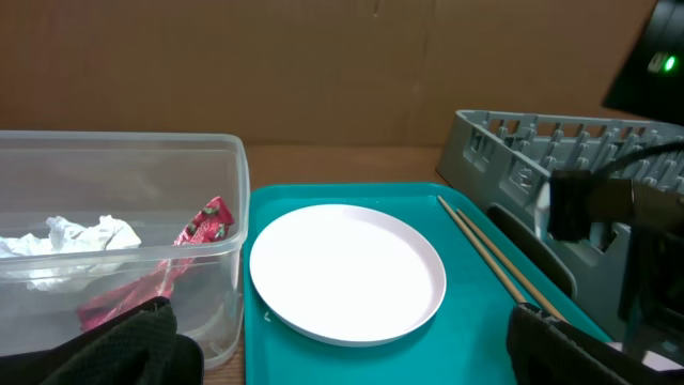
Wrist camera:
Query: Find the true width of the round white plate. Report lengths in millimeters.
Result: 179
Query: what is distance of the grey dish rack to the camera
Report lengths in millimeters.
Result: 439
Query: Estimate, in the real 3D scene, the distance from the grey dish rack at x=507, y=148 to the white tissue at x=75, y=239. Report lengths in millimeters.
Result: 468
